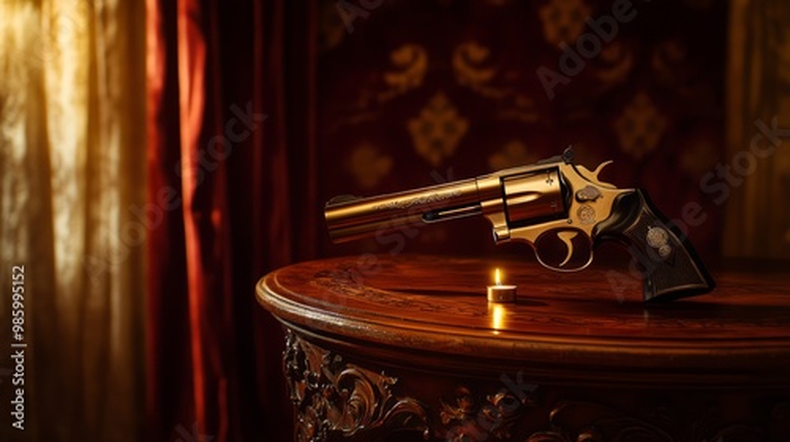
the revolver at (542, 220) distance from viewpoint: 0.877 meters
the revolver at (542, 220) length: 0.300 meters
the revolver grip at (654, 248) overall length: 0.097 meters
